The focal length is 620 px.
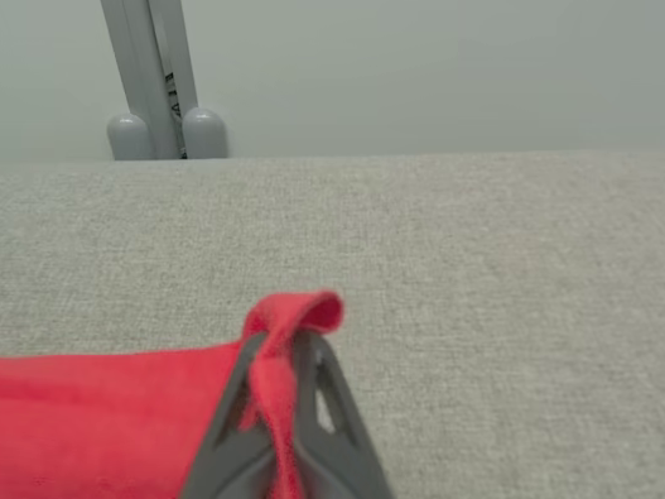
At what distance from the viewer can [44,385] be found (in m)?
0.172

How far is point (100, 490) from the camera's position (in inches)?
5.70

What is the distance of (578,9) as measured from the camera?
0.527 m

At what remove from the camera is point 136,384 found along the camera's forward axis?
17.2 centimetres

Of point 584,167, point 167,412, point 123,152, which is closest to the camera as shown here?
point 167,412

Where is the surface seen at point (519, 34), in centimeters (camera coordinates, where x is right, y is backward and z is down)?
(15.3, -54.0, -17.6)

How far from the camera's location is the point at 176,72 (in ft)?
1.855

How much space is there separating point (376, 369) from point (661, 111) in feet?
1.649

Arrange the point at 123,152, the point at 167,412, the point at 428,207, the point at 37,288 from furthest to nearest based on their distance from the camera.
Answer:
the point at 123,152 > the point at 428,207 > the point at 37,288 > the point at 167,412

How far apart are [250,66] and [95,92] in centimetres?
14.3

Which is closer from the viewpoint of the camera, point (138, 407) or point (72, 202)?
point (138, 407)

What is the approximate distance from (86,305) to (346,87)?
0.410m

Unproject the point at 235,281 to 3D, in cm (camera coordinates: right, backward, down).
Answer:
(-3.5, -21.8, 1.1)

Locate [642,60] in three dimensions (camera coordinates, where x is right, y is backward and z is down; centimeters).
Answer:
(25.9, -54.9, -15.7)

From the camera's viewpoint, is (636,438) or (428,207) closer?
(636,438)

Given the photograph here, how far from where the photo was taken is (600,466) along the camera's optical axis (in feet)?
0.530

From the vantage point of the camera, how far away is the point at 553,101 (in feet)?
1.883

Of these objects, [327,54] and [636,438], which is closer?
[636,438]

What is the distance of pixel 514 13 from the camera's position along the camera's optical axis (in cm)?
52.9

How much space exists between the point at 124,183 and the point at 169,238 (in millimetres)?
60

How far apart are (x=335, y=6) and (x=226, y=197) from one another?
0.316m

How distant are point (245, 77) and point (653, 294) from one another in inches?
17.11

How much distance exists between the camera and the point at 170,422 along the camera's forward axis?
0.523ft
